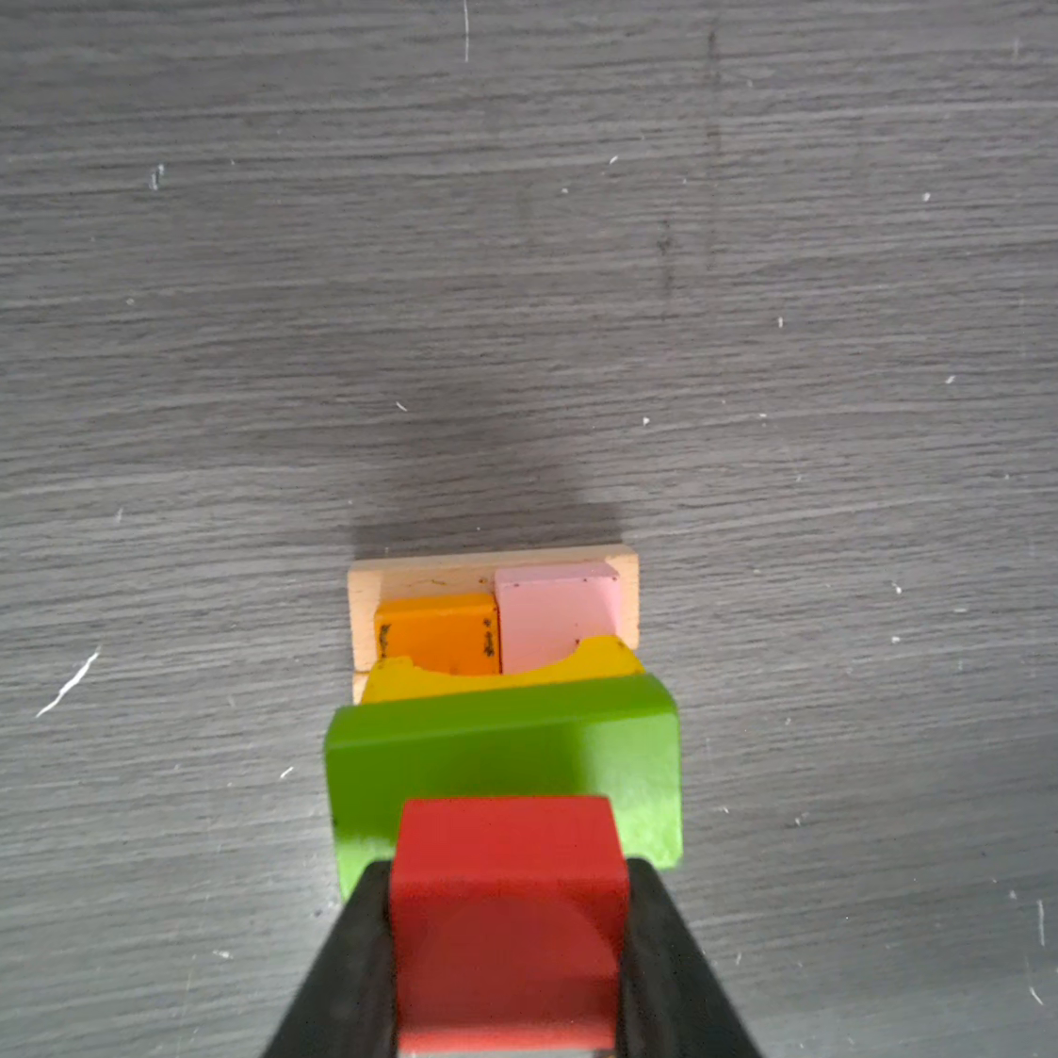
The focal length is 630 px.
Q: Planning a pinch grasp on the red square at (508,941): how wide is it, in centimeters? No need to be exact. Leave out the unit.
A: 3
